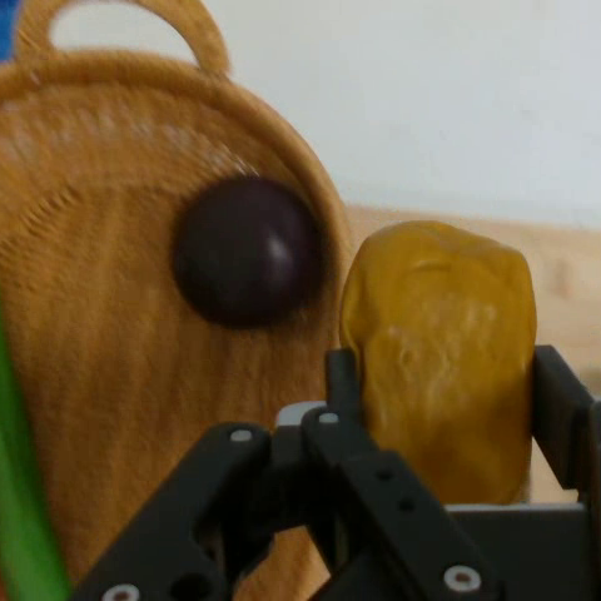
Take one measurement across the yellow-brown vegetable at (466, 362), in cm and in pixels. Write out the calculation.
True size ~ 4.2 cm
Endpoints: (358, 362), (531, 362)
Apparent size = 531 - 358 = 173 px
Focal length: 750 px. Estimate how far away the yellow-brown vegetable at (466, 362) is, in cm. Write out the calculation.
Depth = focal length * true size / apparent size = 750 * 4.2 / 173 = 18.2 cm
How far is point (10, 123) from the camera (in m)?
0.416
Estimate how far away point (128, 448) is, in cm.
40.9
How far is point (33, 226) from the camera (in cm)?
44.1
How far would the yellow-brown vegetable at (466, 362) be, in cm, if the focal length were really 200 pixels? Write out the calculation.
Depth = focal length * true size / apparent size = 200 * 4.2 / 173 = 4.9 cm
